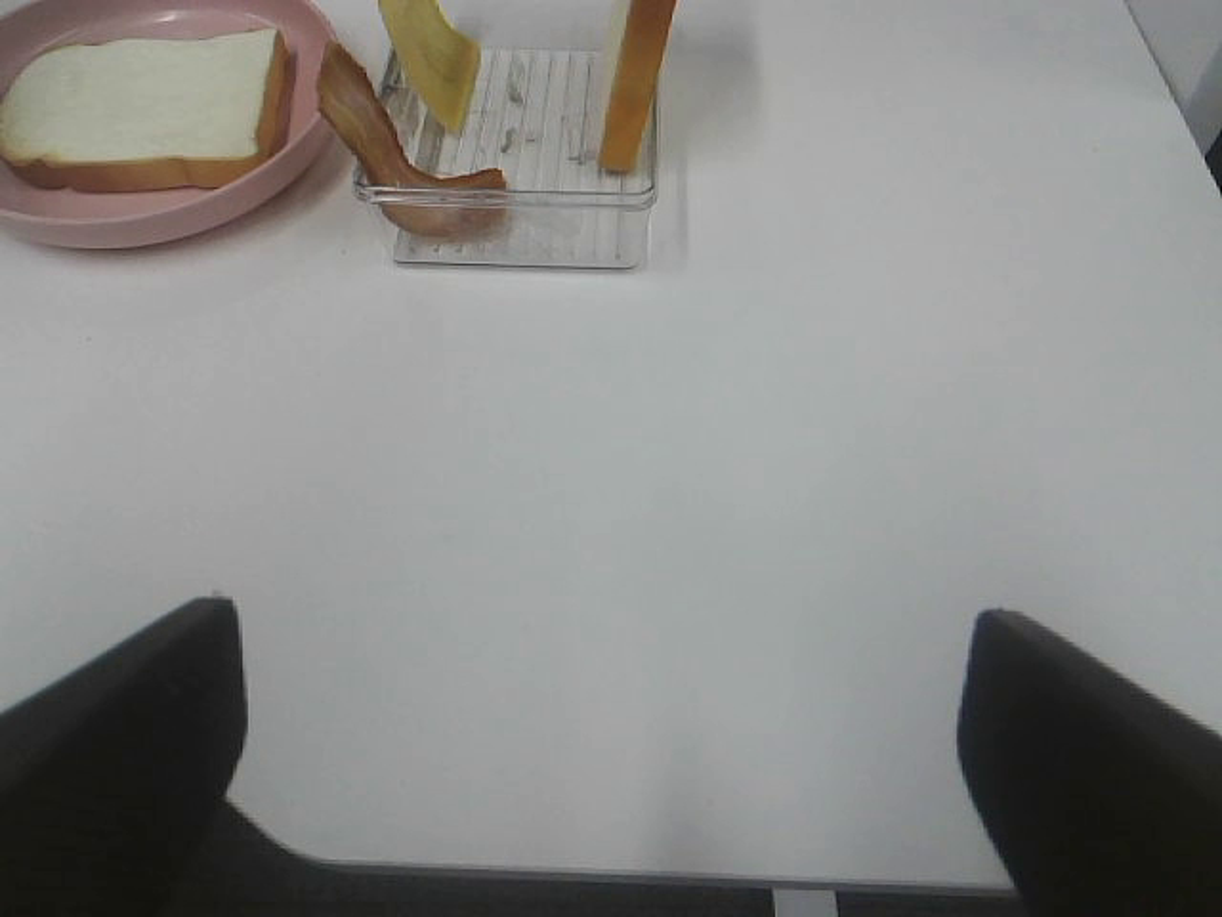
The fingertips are 21.0 cm off the table.
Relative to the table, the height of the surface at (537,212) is 3.2 cm.
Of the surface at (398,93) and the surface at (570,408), the surface at (570,408) is lower.
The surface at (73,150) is 2.4 cm above the table.
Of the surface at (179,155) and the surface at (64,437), the surface at (179,155) is higher.
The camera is 32.7 cm above the table.
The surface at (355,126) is 6.6 cm above the table.
